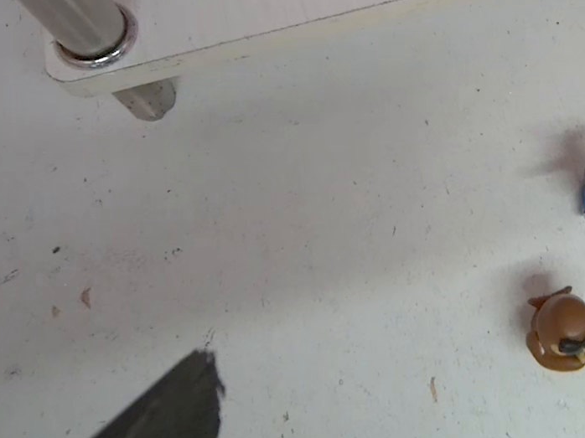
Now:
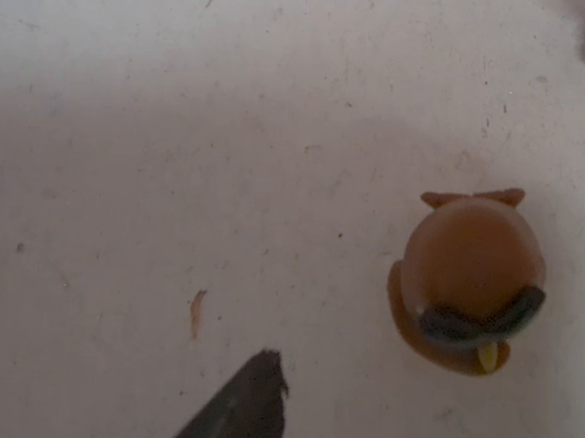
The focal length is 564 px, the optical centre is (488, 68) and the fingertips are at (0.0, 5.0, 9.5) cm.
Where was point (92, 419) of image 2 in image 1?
out of view
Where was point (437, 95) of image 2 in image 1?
[514, 250]
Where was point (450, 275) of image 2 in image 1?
[565, 325]
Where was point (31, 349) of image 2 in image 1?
[361, 429]
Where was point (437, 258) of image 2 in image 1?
[555, 322]
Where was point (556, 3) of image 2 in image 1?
[556, 188]
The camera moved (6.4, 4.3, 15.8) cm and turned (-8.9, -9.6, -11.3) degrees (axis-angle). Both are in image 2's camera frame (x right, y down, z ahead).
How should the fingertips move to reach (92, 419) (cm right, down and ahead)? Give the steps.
In image 1: out of view, so can't triangulate
Estimated depth: about 12.2 cm
Right of the camera: about -8.6 cm
Down from the camera: about 7.1 cm
From the fingertips = (right, down, depth) - fingertips = (-8.6, 7.1, 12.2) - (0.0, 5.0, 9.5) = (-8.6, 2.1, 2.7) cm
Is that point where the fingertips would close? no
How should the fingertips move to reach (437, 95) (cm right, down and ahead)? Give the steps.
In image 1: (514, 250)
Lens distortion: small
Without the rotation = (514, 250) rotated by (8.9, 9.6, 11.3) degrees = (580, 170)
Shift in x = 580 - 437 = 143 px
Pixels from centre = 580 - 488 = 92 px
Depth = (focal length * move right - pixels from centre * move ahead) / shift = (564 * 6.4 - 92 * 15.8) / 143 = (3609.6 - 1453.6) / 143 = 2156 / 143 = 15.1 cm
Right of the camera = (x - centre x) * depth / focal length = (437 - 488) * 15.1 / 564 = -1.4 cm
Down from the camera = (y - centre y) * depth / focal length = (95 - 68) * 15.1 / 564 = 0.7 cm
From the fingertips = (right, down, depth) - fingertips = (-1.4, 0.7, 15.1) - (0.0, 5.0, 9.5) = (-1.4, -4.3, 5.6) cm
Is that point where the fingertips would close? no
